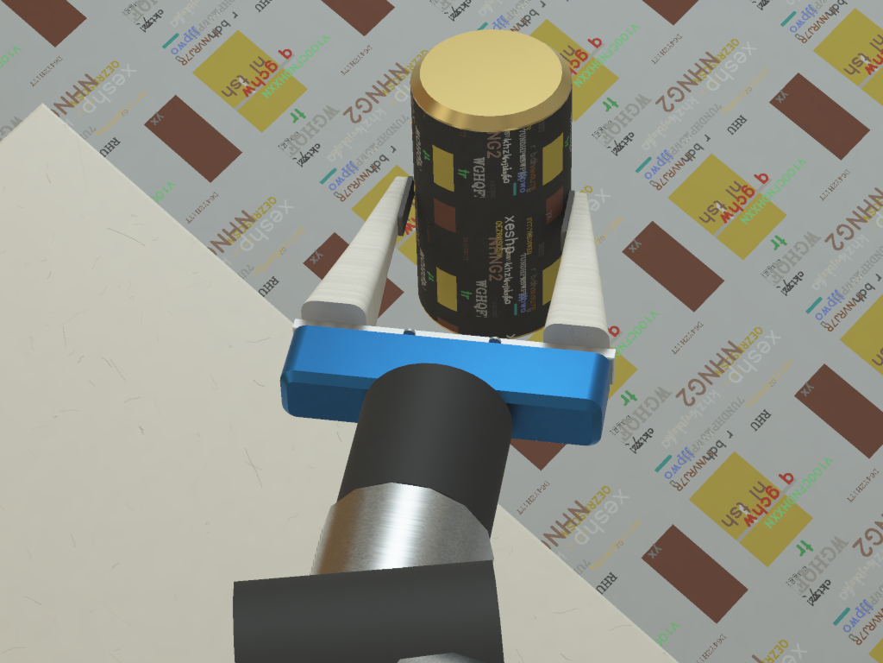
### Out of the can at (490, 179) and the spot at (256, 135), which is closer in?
can at (490, 179)

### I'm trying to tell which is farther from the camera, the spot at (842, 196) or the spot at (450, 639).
spot at (842, 196)

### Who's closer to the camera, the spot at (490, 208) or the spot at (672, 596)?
spot at (490, 208)

